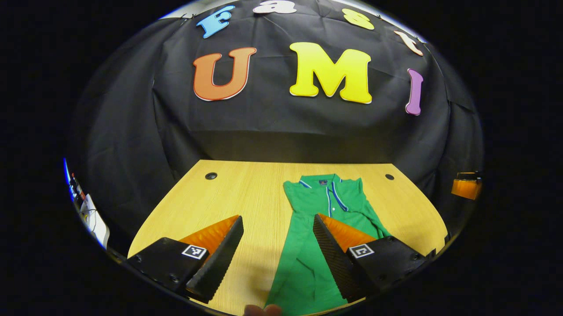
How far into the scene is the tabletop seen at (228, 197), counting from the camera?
approx. 16.7 inches
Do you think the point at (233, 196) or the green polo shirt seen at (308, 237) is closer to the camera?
the green polo shirt seen at (308, 237)
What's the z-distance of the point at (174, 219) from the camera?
approx. 11.3 inches
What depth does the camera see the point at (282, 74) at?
approx. 18.8 inches
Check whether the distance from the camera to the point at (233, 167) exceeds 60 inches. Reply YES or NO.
NO
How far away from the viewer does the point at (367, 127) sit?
approx. 21.5 inches
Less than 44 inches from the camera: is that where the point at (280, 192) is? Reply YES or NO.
YES
